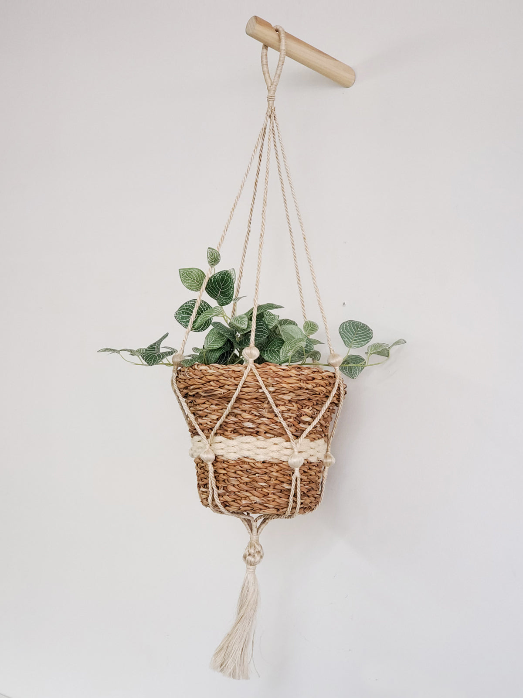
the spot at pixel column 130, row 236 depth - 1285 mm
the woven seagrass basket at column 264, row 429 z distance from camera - 948 mm
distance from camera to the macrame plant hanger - 946 mm
